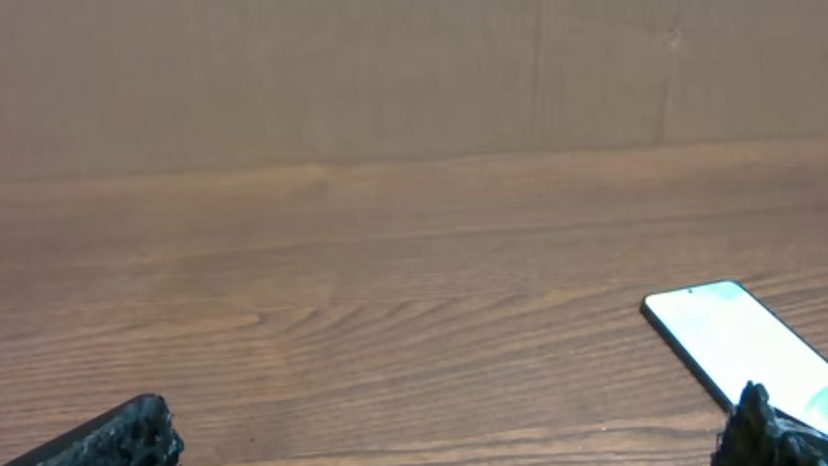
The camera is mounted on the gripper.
The camera sees the phone at a depth of 35.5 cm.
The lateral offset of the phone from the gripper fingertips is 16.9 cm to the right.
